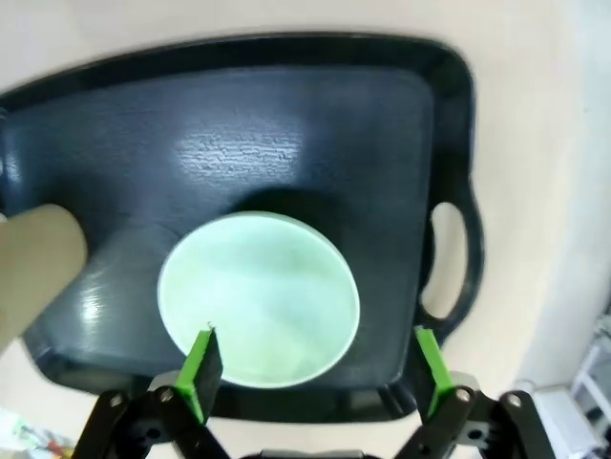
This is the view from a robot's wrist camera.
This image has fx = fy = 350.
what is distance of the mint green bowl seen at <258, 299> to the camera
Round it. Answer: 20 centimeters
Which is nearer in depth, the spot at pixel <60, 360> or the spot at pixel <549, 166>? Answer: The spot at pixel <549, 166>
If I drew a straight line from the mint green bowl seen at <258, 299> to the spot at pixel <385, 325>, how long would it be? Round it. Answer: 11 centimeters
closer to camera: the spot at pixel <385, 325> or the spot at pixel <338, 133>? Answer: The spot at pixel <338, 133>
